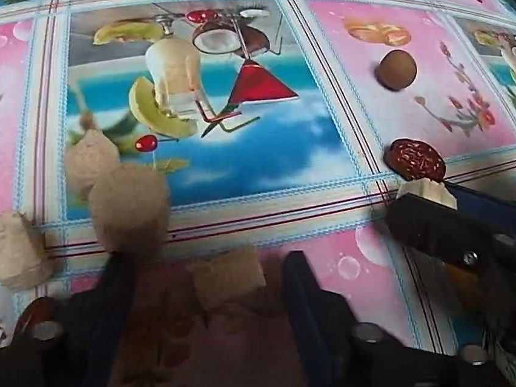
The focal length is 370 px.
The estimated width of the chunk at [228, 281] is 0.6 inches.
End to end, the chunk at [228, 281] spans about 0.9 inches.
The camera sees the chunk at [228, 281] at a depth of 4.7 inches.
